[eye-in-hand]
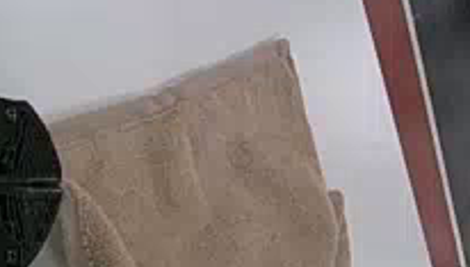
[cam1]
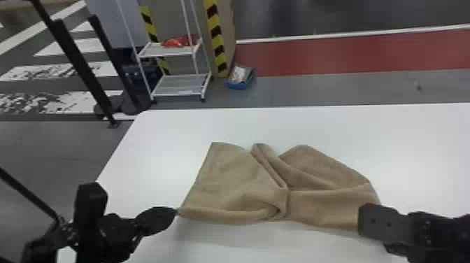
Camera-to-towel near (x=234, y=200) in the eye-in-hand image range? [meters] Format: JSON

{"answer_m": 0.351}

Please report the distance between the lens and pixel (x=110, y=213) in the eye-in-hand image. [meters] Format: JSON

{"answer_m": 0.280}

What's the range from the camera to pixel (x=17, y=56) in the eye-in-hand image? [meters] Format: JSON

{"answer_m": 0.255}

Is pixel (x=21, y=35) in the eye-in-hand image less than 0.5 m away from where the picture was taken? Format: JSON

{"answer": true}

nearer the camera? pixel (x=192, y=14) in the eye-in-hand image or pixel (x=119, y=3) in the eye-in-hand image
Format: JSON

{"answer": "pixel (x=119, y=3) in the eye-in-hand image"}

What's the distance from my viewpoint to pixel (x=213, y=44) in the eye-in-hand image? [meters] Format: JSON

{"answer_m": 0.372}

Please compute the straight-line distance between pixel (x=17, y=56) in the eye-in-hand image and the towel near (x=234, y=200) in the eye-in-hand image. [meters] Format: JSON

{"answer_m": 0.170}

